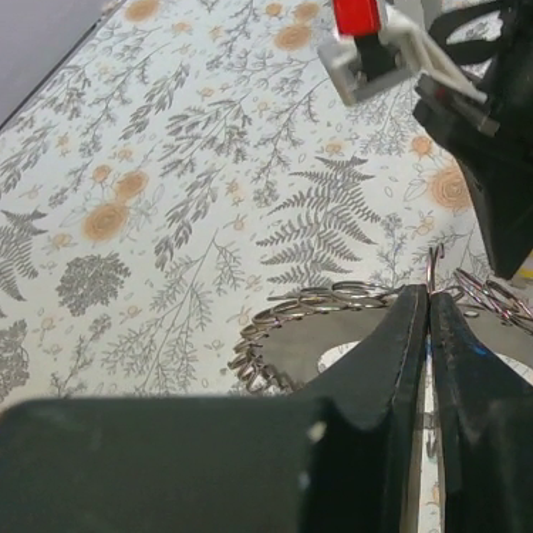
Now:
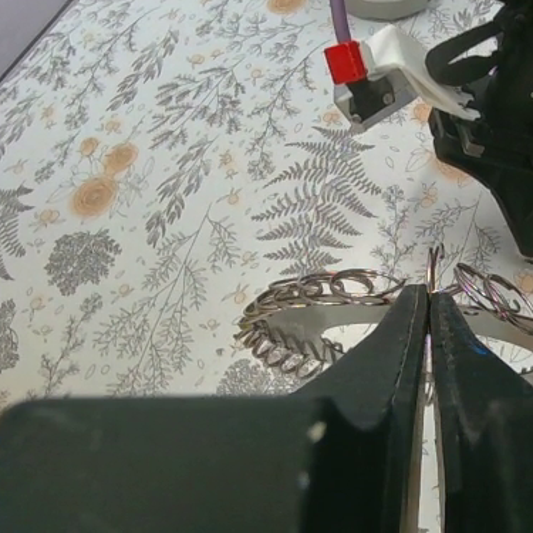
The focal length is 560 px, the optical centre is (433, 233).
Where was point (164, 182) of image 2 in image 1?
[172, 208]
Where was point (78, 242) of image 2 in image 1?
[89, 265]
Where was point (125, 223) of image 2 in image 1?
[135, 247]
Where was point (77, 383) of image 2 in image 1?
hidden
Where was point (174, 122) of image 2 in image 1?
[183, 152]
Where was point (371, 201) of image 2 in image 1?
[371, 228]
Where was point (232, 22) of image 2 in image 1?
[240, 57]
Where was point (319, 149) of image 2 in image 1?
[321, 179]
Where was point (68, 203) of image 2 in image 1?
[81, 228]
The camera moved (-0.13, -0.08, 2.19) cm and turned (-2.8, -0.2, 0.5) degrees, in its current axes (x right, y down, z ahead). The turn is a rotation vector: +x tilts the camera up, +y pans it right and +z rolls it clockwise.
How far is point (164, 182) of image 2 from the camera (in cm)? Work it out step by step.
In image 1: (172, 208)
Lens distortion: small
Corrected for the turn = (172, 208) rotated by (2.8, 0.2, -0.5) degrees = (173, 183)
Shift in x = 173 − 164 = 9 px, too small to triangulate
Depth ≈ 47.1 cm
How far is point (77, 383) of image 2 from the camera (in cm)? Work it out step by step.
In image 1: hidden, so can't triangulate
Depth ≈ 39.9 cm
